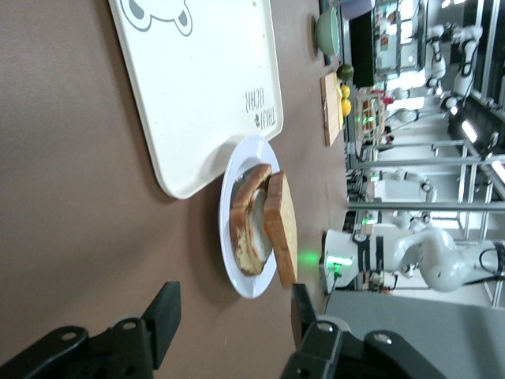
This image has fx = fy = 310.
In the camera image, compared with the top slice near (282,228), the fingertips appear lower.
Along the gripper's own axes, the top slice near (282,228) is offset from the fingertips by 42 mm to the right, 4 mm up and 195 mm forward.
